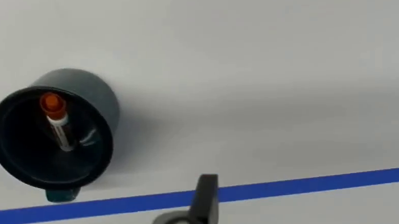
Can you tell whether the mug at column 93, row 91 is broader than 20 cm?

no

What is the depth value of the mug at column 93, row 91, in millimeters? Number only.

366

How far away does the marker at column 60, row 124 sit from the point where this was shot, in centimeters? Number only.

34.5

